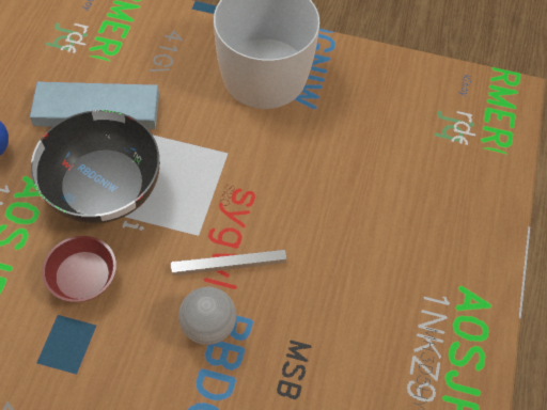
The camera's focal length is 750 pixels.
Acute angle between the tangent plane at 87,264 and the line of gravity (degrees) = 90
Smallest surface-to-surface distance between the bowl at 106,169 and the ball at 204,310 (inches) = 3.3
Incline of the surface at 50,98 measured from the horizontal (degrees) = 0
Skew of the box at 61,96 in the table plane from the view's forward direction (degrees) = 86
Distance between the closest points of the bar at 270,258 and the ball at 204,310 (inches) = 1.0
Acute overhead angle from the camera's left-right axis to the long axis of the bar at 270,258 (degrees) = 8
